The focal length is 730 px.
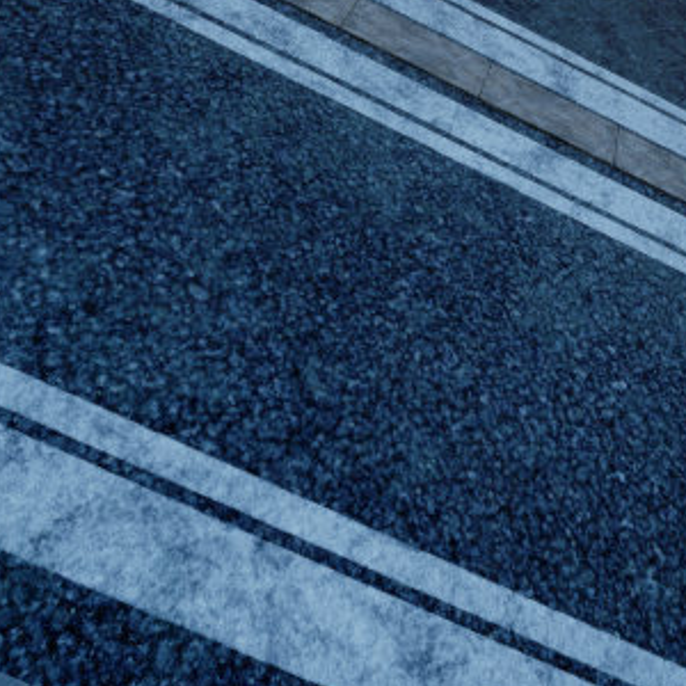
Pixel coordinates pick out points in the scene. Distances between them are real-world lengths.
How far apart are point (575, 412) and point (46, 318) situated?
2.97m

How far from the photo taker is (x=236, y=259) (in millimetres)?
4208

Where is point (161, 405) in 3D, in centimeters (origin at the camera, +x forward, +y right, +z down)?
(366, -87, 28)

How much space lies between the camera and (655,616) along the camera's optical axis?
387cm

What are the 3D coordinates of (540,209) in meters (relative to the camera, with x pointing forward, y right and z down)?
(5.24, 1.47, -1.00)

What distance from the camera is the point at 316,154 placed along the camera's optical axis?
190 inches

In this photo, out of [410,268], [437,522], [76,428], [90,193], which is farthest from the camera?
[410,268]

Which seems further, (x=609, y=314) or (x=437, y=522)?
(x=609, y=314)

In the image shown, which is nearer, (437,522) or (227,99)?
(437,522)

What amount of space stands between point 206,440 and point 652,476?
8.48ft

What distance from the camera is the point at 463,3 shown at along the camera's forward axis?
6.39m

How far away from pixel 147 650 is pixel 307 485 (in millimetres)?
964

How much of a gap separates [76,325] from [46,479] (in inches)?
30.4

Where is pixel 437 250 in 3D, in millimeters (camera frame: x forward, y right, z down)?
(4717, 628, -623)

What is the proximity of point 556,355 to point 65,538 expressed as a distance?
9.56 feet

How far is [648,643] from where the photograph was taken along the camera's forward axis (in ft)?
12.4

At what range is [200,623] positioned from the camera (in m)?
3.24

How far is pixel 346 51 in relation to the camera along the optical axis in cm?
555

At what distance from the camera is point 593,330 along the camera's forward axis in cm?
477

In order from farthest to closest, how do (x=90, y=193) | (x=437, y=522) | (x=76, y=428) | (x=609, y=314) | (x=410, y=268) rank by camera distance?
(x=609, y=314) → (x=410, y=268) → (x=90, y=193) → (x=437, y=522) → (x=76, y=428)

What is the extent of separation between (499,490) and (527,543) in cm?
29

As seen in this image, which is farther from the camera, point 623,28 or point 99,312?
point 623,28

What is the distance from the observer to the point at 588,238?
5232mm
